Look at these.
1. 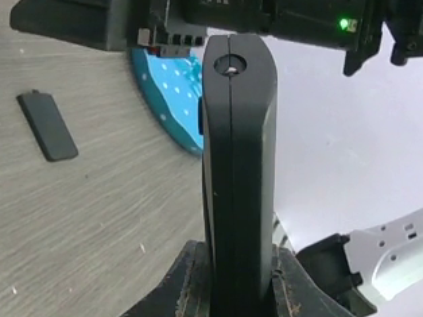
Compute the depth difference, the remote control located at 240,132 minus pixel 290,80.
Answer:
That's about -71.6cm.
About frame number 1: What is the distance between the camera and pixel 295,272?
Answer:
Roughly 11.3cm from the viewpoint.
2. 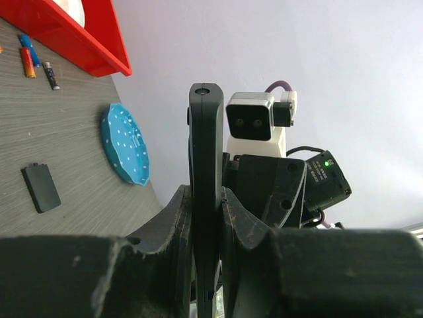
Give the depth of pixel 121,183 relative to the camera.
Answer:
Roughly 54.5cm.
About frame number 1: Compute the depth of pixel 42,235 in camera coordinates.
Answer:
Pixel 42,235 sits about 37.2cm away.
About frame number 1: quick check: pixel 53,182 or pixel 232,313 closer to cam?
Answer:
Pixel 232,313 is the nearer one.
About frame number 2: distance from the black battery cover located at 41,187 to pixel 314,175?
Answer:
It comes to 32.2cm.
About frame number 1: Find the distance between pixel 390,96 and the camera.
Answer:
It's roughly 77.1cm from the lens.
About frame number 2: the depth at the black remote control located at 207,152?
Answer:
Roughly 9.4cm.
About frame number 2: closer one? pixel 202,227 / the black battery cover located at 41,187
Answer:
Looks like pixel 202,227.
